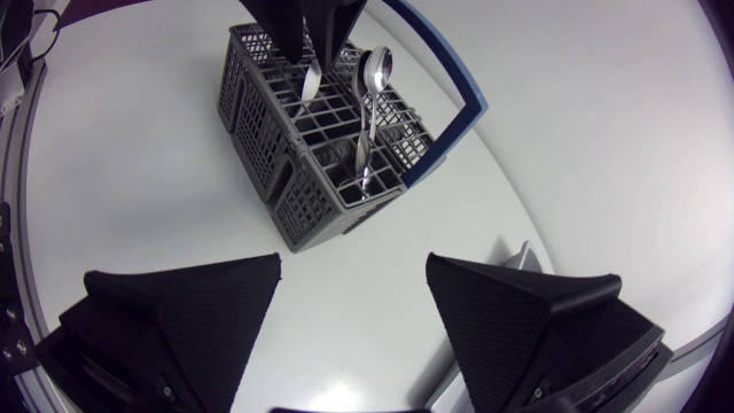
How far off is pixel (522, 61) from whoever took this picture? No need to be exact. Answer: 485mm
Compared with pixel (161, 119), is pixel (380, 14) closer to the camera? Answer: No
What's the distance to pixel (237, 246) from the camera position? No need to be exact. Answer: 232mm
